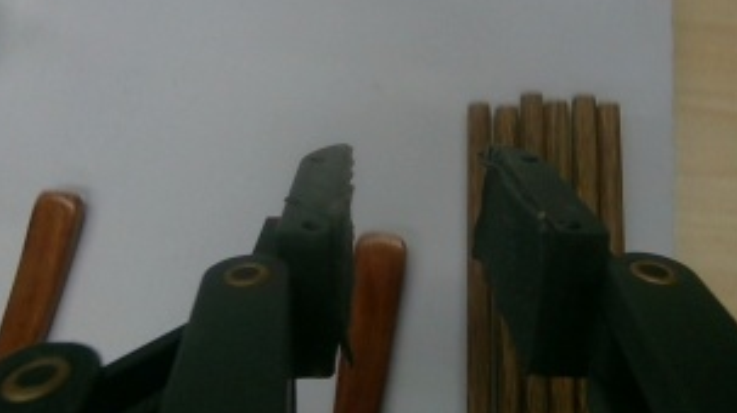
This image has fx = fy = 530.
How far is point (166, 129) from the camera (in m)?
0.182
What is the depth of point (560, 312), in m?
0.074
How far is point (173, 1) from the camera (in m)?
0.199
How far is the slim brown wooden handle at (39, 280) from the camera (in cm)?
17.3
